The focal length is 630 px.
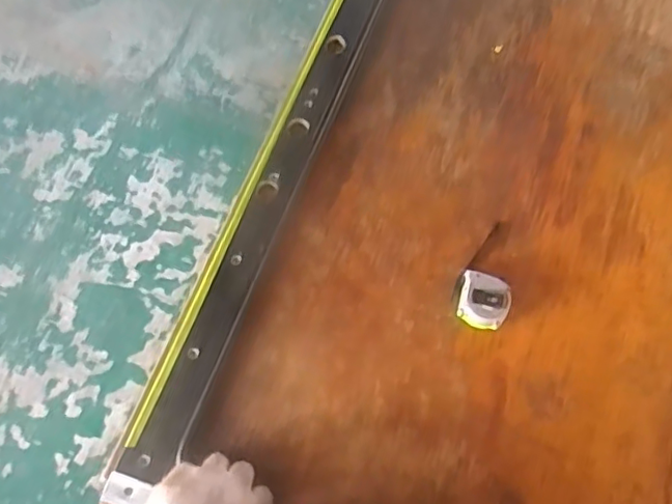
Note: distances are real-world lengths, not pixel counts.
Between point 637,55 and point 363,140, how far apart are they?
0.417 m

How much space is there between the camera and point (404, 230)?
76.7 centimetres

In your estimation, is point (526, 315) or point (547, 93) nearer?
point (526, 315)

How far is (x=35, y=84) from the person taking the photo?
1750mm

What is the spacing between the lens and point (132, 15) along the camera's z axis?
1854 mm

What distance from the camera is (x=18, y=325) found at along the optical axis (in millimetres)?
1475

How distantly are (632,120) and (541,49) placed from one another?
15.8cm

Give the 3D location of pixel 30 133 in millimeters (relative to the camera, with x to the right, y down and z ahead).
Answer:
(-822, -320, 1685)

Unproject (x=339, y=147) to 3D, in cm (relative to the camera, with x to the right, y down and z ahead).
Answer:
(0.5, -13.4, 80.6)

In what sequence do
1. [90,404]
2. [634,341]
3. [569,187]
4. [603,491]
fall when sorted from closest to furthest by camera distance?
[603,491]
[634,341]
[569,187]
[90,404]

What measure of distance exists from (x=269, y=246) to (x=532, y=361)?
0.332 m

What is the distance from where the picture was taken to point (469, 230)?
2.505 feet

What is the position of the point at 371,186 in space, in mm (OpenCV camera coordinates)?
(45, -83, 792)

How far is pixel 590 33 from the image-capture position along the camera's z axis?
0.895 m

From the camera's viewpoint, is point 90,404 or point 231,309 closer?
point 231,309

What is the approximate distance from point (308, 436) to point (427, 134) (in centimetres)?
41.3

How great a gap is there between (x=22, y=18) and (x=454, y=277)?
1.673m

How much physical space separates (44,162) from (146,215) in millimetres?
320

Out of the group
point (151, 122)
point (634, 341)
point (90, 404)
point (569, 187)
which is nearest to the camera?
point (634, 341)

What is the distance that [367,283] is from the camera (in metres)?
0.741

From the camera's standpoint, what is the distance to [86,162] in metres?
1.660

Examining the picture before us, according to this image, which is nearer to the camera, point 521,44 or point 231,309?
point 231,309

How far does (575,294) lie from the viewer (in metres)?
0.737
